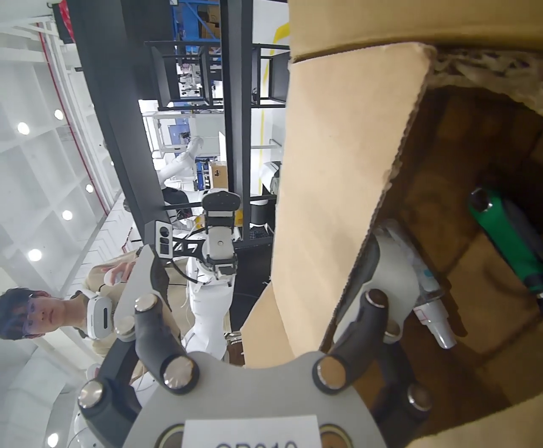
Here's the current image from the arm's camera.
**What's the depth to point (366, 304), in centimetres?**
Somewhere near 7.2 cm.

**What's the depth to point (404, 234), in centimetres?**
Somewhere near 21.9 cm.

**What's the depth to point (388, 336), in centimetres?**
Somewhere near 7.5 cm.

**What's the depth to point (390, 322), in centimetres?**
Somewhere near 7.6 cm.

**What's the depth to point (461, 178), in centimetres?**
Somewhere near 16.9 cm.

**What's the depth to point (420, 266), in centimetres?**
Somewhere near 19.8 cm.

